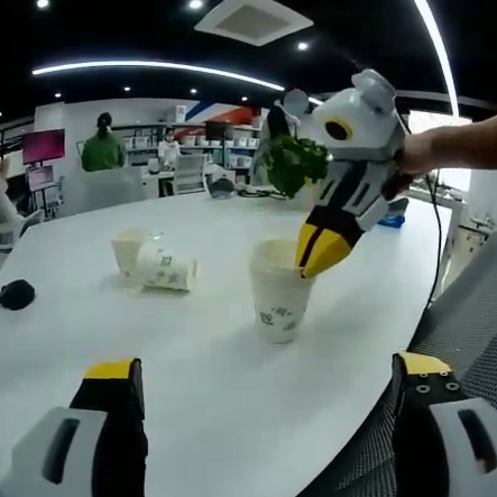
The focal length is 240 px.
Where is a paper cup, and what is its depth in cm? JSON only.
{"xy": [279, 288], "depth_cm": 22.3}
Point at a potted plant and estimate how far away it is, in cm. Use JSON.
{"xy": [297, 164], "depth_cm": 80.3}
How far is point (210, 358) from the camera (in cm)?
23.4
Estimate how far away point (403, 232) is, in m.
0.712
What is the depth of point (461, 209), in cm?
242.1
